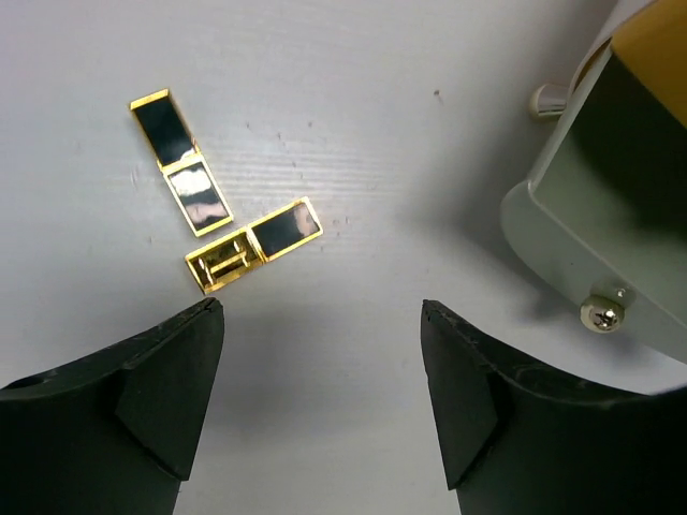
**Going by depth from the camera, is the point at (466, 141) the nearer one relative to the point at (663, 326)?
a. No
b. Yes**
a

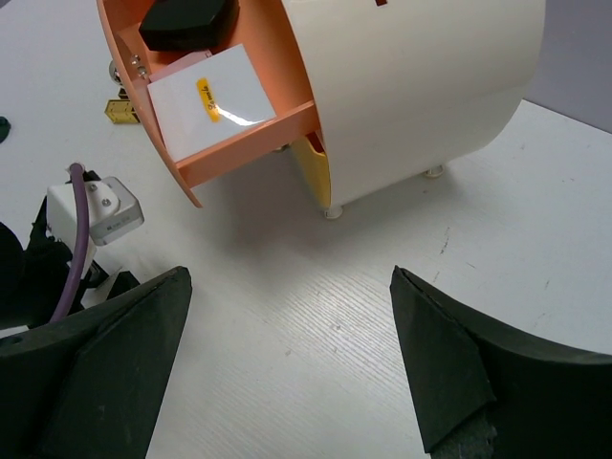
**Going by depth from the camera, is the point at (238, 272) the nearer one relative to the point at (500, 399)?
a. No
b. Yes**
a

